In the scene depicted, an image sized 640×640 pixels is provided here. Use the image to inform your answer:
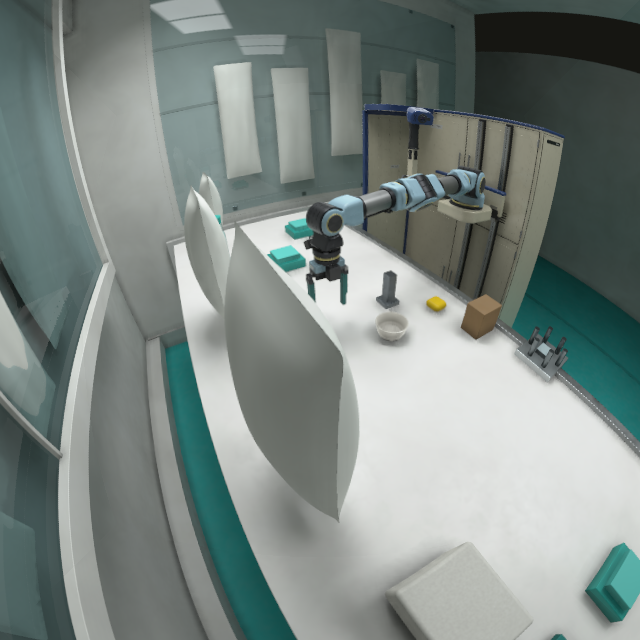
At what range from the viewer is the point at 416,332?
80.8 cm

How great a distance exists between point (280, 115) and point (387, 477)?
1.82 metres

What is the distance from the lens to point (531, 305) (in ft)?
7.43

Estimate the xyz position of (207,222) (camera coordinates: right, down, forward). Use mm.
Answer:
(-243, -211, 600)

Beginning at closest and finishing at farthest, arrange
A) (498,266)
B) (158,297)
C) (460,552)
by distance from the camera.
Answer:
1. (460,552)
2. (498,266)
3. (158,297)

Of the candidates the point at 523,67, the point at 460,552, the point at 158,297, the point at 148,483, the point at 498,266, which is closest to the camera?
the point at 460,552

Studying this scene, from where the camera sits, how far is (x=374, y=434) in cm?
57.5

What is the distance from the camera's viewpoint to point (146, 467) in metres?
1.10

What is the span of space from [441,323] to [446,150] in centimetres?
95.8

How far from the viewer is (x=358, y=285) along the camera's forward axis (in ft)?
3.30

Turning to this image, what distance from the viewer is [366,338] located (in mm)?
800

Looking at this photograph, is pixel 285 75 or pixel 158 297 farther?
pixel 158 297

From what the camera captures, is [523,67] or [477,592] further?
[523,67]

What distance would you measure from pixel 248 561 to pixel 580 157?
4.30 m

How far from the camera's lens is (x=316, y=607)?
317 mm

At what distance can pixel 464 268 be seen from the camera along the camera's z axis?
141.7 cm

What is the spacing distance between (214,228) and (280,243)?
0.69 m

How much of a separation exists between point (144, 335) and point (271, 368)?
83.83 inches

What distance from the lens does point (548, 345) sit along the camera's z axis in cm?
69.8

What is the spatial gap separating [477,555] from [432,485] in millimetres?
193

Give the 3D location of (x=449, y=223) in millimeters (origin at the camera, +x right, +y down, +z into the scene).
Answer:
(667, -497, 1404)

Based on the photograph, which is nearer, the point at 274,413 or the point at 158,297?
the point at 274,413

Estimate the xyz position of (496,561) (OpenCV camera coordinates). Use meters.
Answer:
(0.302, 0.413, 0.335)
